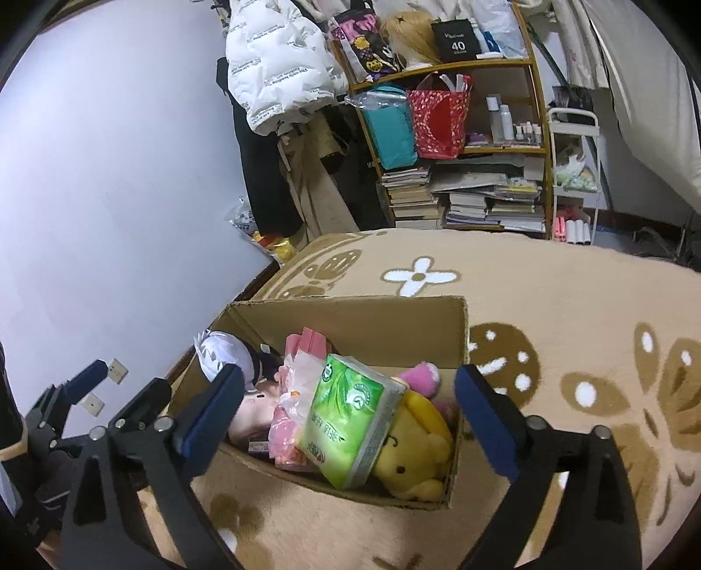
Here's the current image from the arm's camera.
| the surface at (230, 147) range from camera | 104.7cm |
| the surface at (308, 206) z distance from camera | 111.0cm |
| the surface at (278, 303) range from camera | 25.2cm |
